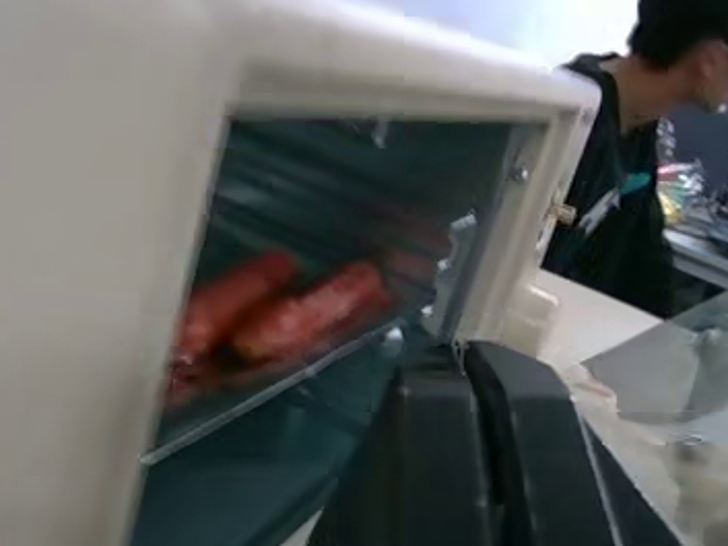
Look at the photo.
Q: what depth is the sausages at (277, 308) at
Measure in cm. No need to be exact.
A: Approximately 34 cm.
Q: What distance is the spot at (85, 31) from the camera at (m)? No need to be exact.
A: Maybe 0.11 m.
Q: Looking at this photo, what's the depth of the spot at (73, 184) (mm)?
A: I'd estimate 116 mm.
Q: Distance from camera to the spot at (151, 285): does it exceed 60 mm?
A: yep
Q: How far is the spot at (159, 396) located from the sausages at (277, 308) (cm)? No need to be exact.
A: That's roughly 22 cm.
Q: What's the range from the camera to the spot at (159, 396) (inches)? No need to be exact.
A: That's 5 in.
